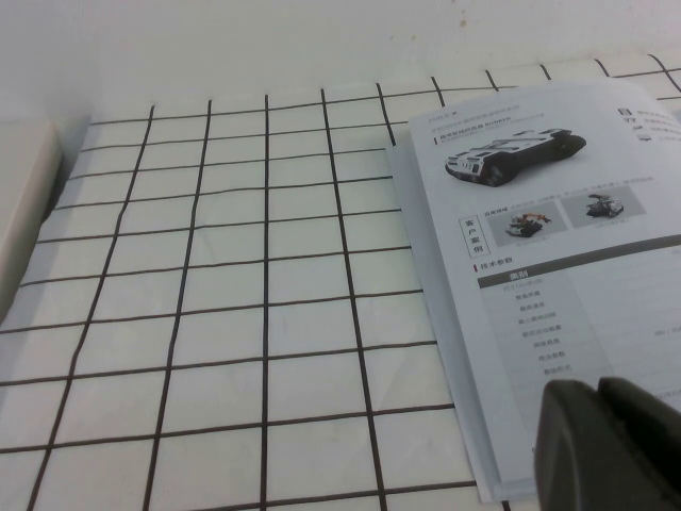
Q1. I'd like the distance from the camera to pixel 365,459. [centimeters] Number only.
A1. 29.1

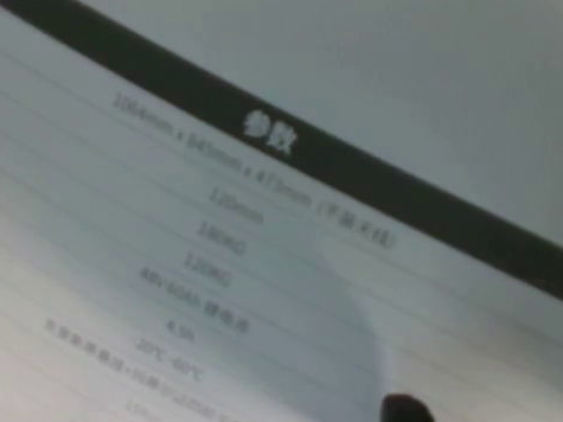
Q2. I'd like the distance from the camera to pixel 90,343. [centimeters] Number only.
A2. 16.2

